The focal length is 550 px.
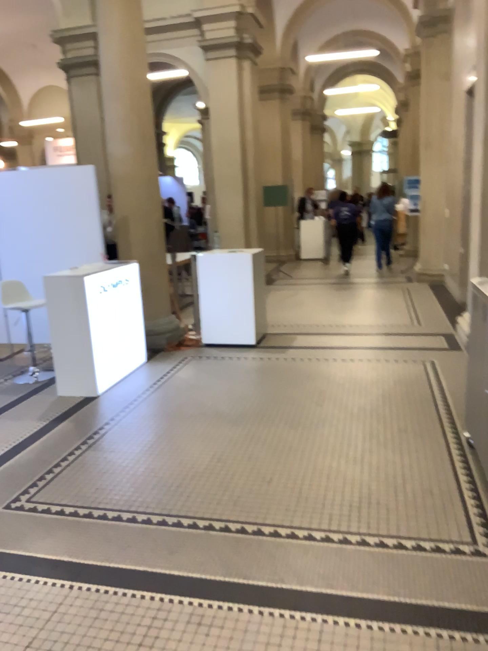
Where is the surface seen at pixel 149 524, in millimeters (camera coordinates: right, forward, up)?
(-460, 2656, -970)

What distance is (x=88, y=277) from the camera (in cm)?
443

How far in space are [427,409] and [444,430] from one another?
361 mm

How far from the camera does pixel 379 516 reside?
2627 millimetres

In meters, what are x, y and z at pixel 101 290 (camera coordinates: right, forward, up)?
(-1.21, 4.62, 0.28)

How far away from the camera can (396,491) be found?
9.34ft

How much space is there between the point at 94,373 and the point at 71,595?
2446 mm

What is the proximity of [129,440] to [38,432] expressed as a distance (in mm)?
715

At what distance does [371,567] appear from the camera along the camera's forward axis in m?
2.27

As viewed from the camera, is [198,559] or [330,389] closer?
[198,559]

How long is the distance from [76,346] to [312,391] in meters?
1.95

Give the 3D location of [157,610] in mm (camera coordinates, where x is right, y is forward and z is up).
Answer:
(-335, 2102, -1099)

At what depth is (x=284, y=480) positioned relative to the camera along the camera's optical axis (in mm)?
3016

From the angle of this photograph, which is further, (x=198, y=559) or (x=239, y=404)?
(x=239, y=404)

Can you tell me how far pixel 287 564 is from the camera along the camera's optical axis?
2.31 meters

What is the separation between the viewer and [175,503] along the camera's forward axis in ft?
9.28

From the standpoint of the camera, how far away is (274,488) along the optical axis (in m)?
2.94

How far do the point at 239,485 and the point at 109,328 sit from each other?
2.26 metres

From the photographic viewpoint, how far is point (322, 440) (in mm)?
3508

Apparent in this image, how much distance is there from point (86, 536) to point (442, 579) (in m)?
1.58
